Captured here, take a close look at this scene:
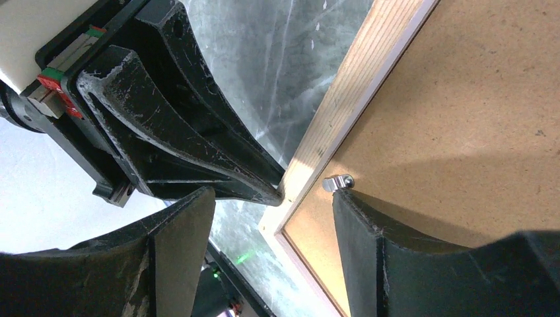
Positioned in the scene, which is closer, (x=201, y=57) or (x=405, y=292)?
(x=405, y=292)

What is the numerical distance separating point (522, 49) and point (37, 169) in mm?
586

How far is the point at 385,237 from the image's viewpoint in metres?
0.08

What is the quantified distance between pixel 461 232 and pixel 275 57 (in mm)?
132

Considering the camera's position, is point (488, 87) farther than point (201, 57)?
No

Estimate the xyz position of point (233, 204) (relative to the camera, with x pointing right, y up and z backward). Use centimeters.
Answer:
(-5.5, -5.0, -30.4)

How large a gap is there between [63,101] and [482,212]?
0.515 ft

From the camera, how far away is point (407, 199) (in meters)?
0.12

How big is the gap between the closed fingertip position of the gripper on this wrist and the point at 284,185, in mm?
28

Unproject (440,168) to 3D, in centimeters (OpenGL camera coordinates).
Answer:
(5.8, -0.4, -10.6)

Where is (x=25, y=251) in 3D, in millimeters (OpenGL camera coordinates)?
(-445, -162, -485)

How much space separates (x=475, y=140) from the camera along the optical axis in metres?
0.09

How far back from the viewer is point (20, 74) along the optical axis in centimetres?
9.7

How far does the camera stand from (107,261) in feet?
0.20

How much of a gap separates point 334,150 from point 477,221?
0.07 metres

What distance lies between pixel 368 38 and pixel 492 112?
4.6cm

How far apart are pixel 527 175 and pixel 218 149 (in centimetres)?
12.5

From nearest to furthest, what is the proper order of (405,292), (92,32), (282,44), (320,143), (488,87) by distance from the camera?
(405,292) < (488,87) < (92,32) < (320,143) < (282,44)

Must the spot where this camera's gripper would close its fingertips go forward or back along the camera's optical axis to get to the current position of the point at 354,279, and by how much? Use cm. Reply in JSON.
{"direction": "back", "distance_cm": 4.4}

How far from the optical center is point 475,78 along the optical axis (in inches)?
3.48

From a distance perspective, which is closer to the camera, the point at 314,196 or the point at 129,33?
the point at 129,33

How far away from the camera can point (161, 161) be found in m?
0.16

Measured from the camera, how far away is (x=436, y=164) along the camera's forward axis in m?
0.11

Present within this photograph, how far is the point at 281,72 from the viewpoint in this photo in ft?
0.57

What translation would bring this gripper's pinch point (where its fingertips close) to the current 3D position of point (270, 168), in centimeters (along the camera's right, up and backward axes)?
(-0.3, 1.2, -2.5)

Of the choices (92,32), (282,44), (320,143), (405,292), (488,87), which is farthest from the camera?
(282,44)

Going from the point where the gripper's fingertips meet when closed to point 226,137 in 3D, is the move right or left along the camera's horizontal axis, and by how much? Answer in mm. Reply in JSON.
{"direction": "left", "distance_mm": 27}
